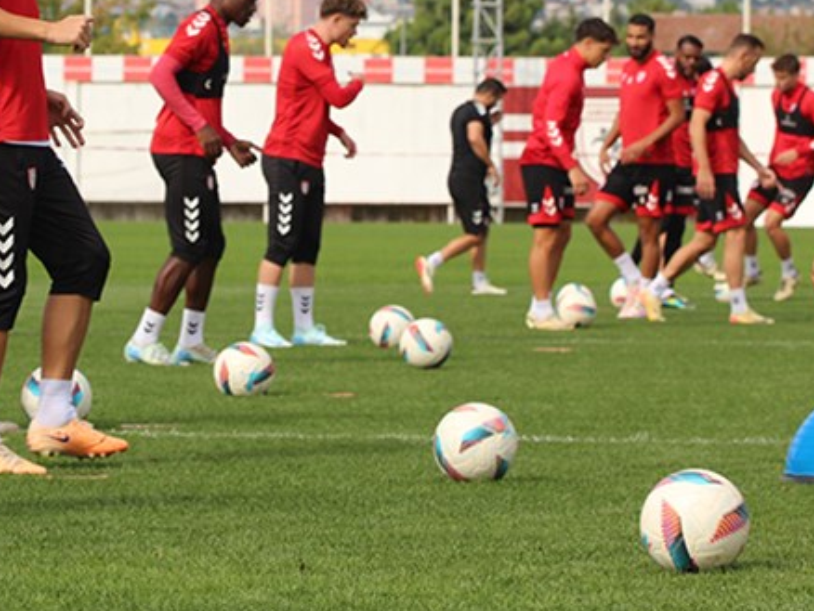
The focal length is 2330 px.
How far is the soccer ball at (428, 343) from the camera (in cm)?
1391.4
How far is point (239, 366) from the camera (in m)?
12.12
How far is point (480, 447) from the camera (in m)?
8.68
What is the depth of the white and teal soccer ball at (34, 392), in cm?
1043.8
